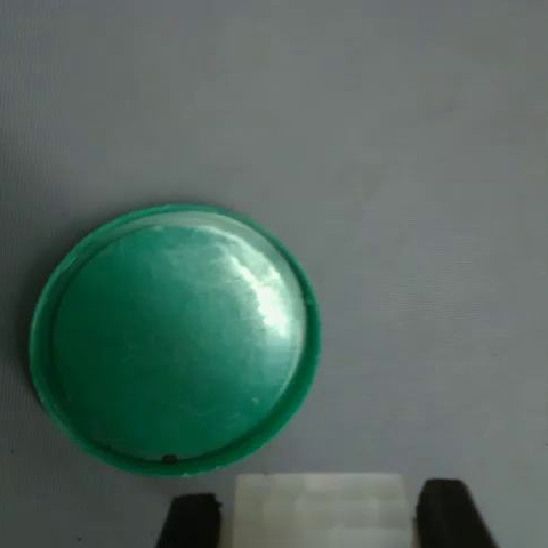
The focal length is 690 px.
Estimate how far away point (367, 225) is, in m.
0.231
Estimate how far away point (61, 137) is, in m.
0.204
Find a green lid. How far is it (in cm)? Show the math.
Location: (176, 328)
Edge pixels: (74, 441), (275, 240)
Size in the image = √((275 - 74)² + (441 - 240)²) = 284 px
Actual size ≈ 8.9 cm
Depth = focal length · actual size / size in the image = 690 · 8.9 / 284 = 21.6 cm
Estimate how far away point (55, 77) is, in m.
0.200
